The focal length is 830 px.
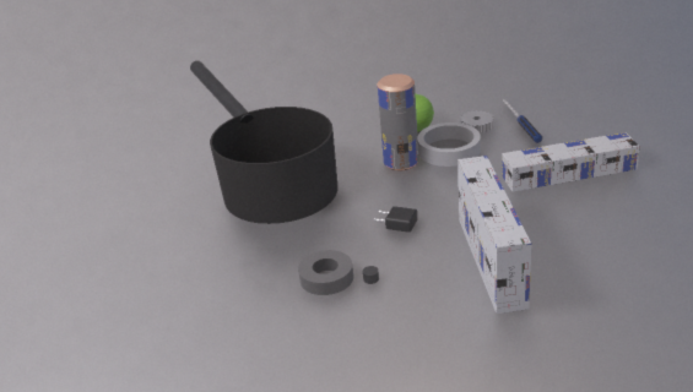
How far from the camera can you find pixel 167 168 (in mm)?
1297

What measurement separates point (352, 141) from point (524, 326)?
506mm

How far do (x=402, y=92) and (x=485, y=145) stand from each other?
186mm

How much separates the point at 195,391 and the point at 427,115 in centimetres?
60.6

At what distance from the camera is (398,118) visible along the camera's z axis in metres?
1.175

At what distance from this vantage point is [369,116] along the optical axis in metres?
1.385

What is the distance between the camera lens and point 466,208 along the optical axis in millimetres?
1032

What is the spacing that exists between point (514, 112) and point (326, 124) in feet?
1.100

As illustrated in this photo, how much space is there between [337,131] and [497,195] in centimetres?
43.9

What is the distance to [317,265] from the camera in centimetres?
102.2

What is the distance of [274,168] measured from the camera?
1.087 m

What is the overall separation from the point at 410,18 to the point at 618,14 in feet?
1.407

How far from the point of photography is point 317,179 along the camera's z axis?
1126 millimetres

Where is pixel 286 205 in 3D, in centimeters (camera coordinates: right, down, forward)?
(-8.1, 1.3, 112.0)

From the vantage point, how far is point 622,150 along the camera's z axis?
1.143 meters

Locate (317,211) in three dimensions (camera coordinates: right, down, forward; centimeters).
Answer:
(-4.0, 2.1, 114.8)

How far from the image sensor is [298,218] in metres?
1.137

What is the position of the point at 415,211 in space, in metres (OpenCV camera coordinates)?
(0.091, 0.020, 1.095)
